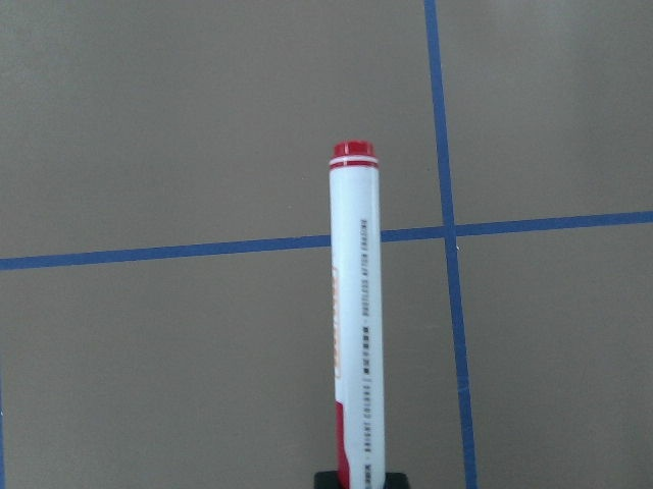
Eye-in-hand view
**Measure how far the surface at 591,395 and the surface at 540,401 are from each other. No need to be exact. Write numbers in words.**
Five centimetres.

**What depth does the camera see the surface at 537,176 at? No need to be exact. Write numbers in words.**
Forty-two centimetres.

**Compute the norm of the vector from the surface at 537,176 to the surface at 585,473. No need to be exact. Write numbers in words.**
Twenty-six centimetres.

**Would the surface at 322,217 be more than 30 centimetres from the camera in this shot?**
Yep.

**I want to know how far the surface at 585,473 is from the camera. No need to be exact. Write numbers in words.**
Forty-one centimetres.

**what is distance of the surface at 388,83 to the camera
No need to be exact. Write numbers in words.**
Forty-three centimetres.

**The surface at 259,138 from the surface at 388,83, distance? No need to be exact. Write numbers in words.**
Thirteen centimetres.

